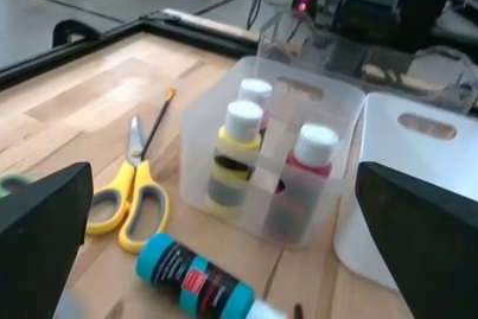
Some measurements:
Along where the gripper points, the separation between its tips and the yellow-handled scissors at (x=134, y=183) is 207 mm.
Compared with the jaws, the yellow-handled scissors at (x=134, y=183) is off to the left.
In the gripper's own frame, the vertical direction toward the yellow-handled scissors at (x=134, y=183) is down.
